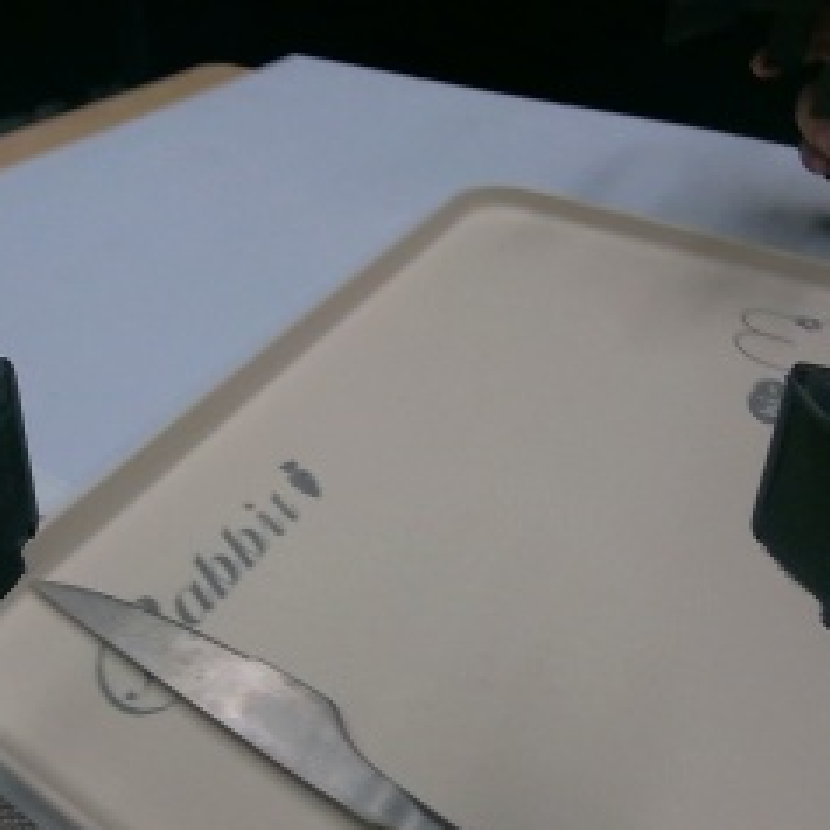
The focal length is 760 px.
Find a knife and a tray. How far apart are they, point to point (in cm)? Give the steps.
Knife: pixel (271, 709), depth ≈ 19.9 cm
Tray: pixel (436, 513), depth ≈ 25.5 cm
Offset in the image plane ≈ 6.7 cm
Depth offset = 25.5 - 19.9 = 5.6 cm
Total distance = √(offset in the image plane² + depth offset²) = √(6.7² + 5.6²) = 8.7 cm
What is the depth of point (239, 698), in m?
0.201
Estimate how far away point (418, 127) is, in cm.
55.2
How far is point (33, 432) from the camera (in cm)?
28.7
